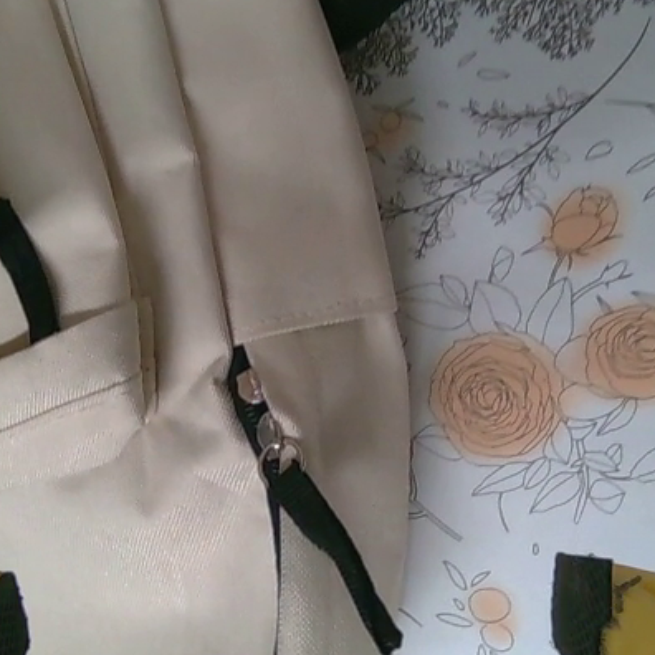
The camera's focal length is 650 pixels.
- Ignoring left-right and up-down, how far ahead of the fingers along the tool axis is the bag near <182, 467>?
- I'd say 7.9 centimeters.
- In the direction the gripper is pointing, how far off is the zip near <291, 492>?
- I'd say 5.8 centimeters.
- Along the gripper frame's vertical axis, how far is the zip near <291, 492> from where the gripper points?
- The TCP, moving up or down in the gripper's own frame to center on the zip near <291, 492>, needs to go 2.5 centimeters down.
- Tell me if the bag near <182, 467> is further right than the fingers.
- nope
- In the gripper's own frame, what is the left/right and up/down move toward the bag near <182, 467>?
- The gripper should go 2.9 centimeters to the left and 3.3 centimeters down.
